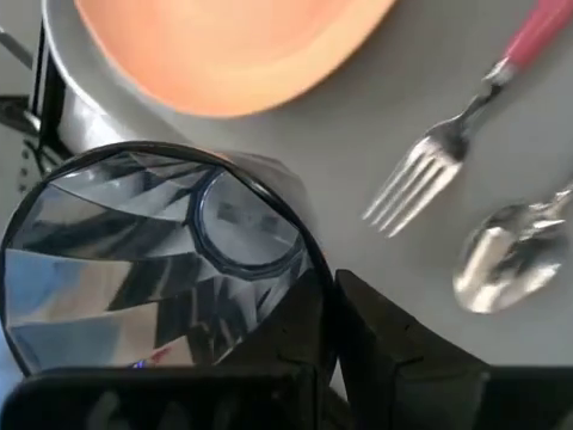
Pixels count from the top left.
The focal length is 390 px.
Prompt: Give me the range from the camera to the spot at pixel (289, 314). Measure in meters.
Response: Roughly 0.076 meters from the viewpoint.

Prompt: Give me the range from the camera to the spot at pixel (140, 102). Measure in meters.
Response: Roughly 0.316 meters from the viewpoint.

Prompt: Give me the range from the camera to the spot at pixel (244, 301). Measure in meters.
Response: Roughly 0.135 meters from the viewpoint.

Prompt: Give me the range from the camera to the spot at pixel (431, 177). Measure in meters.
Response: Roughly 0.220 meters from the viewpoint.

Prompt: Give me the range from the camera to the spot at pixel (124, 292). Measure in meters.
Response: Roughly 0.135 meters from the viewpoint.

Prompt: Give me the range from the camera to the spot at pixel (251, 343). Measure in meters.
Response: Roughly 0.065 meters from the viewpoint.

